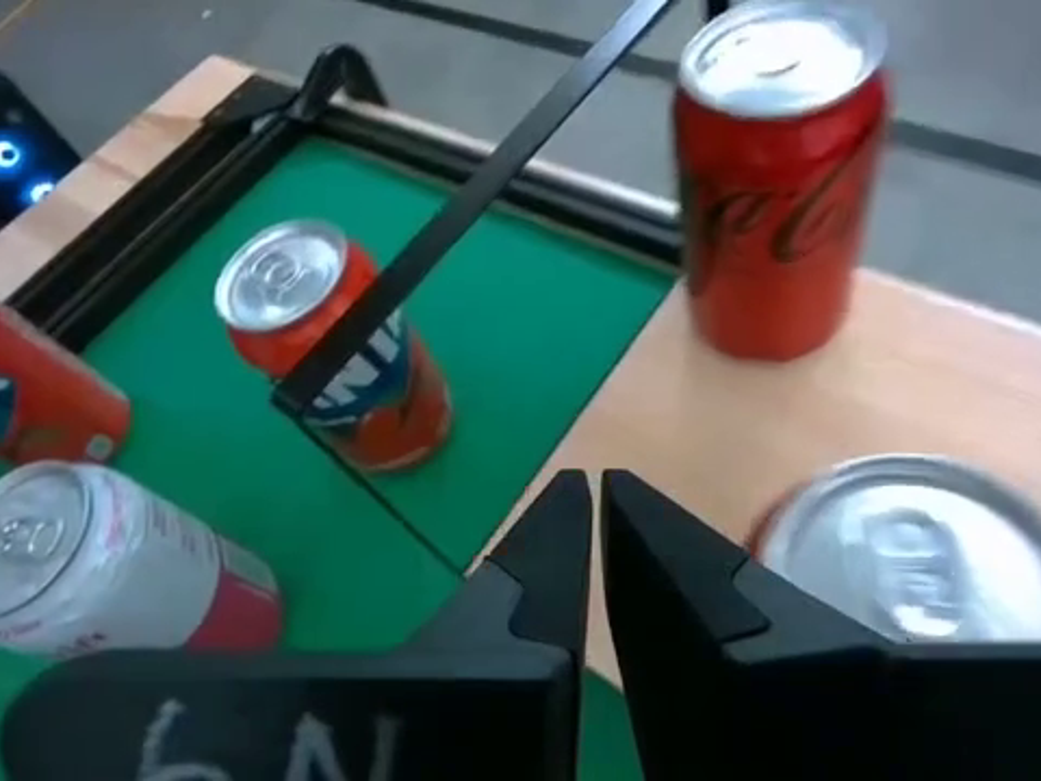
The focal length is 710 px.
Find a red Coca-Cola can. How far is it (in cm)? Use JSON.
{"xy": [781, 105], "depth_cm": 19.4}
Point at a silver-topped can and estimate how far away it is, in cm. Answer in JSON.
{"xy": [81, 571], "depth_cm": 22.8}
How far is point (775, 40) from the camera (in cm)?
20.7
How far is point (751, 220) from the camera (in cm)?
21.9
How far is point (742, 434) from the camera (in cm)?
27.7
